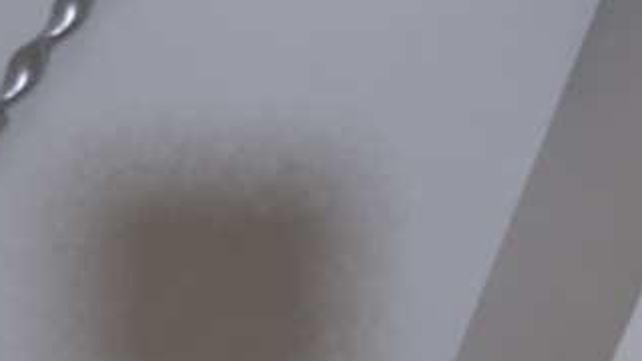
Q: What depth does the camera see the bin seen at column 209, row 175 at? (Unit: inches)
A: 7.5 in.
Q: Measure the bin seen at column 209, row 175 to pixel column 510, row 205, straight line. (Unit: inches)
A: 2.5 in.
Q: Any idea how far pixel column 47, row 121 is from pixel column 279, row 285? (Unit: inches)
A: 2.3 in.
Q: Between pixel column 438, row 277 and pixel column 576, row 9, what's the distance? (Unit: inches)
A: 2.4 in.
Q: Camera-to-pixel column 241, row 333 range? (Unit: inches)
A: 7.8 in.
